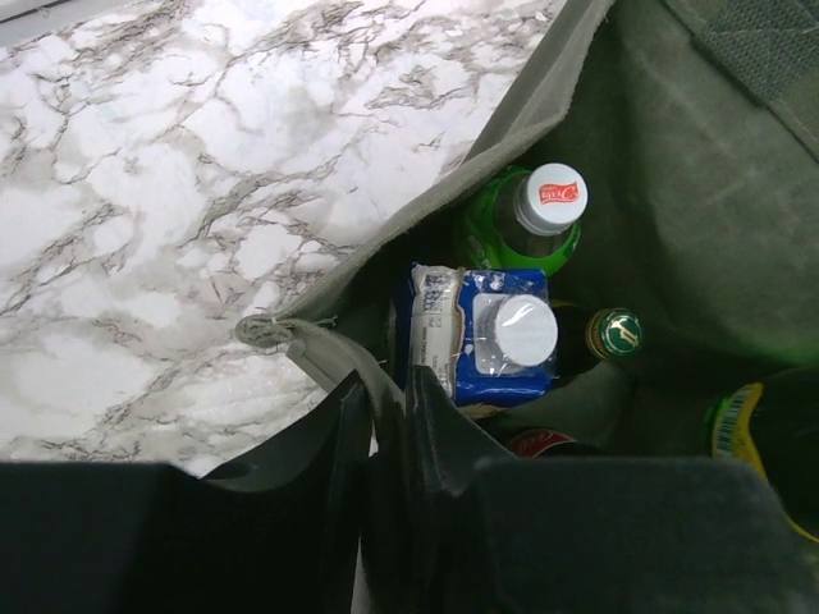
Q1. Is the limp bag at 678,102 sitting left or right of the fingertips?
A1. right

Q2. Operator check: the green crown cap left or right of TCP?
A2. right

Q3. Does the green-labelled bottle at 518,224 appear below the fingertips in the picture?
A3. no

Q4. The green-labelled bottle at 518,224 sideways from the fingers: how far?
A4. 5.9 centimetres right

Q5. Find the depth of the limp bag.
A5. roughly 20.5 centimetres

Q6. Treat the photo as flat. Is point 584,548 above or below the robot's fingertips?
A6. below

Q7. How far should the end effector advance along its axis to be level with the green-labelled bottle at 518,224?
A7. roughly 10.8 centimetres

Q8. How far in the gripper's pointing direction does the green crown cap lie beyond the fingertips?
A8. roughly 7.5 centimetres

